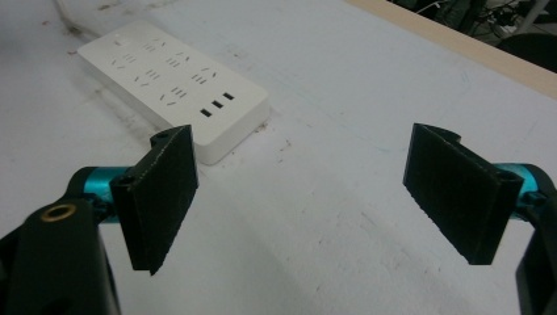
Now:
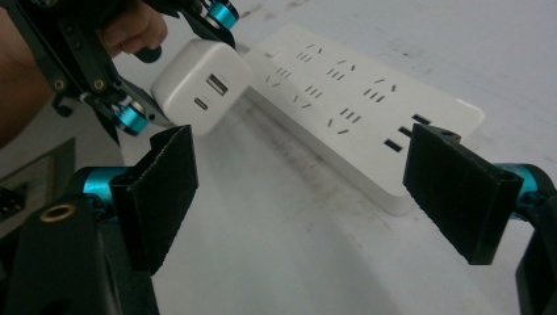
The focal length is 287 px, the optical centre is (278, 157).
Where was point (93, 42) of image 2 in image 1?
moved
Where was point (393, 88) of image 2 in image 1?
[214, 75]
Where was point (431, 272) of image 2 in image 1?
[228, 199]
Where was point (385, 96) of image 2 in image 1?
[207, 80]
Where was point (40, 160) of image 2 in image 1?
out of view
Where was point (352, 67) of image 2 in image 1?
[187, 58]
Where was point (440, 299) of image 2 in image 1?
[231, 215]
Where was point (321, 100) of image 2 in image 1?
[157, 81]
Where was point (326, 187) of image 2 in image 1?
hidden
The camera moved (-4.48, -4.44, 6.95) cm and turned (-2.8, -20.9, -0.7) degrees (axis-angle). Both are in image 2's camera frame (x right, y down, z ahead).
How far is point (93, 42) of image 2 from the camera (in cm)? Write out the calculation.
In image 1: it moved, so can't triangulate
Depth by eye ≈ 15.9 cm
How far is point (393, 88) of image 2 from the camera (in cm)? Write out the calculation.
In image 1: (214, 75)
Lens distortion: small
With the camera's turn undone = (214, 75) rotated by (2.8, 20.9, 0.7) degrees = (321, 61)
Shift in x = 321 - 393 = -72 px
Pixels from centre = 321 - 278 = 43 px
Depth = (focal length × move right - pixels from centre × move ahead) / shift = (287 × (-4.48) - 43 × 6.95) / (-72) = (-1285.76 - 298.85) / (-72) = -1584.61 / (-72) = 22.0 cm
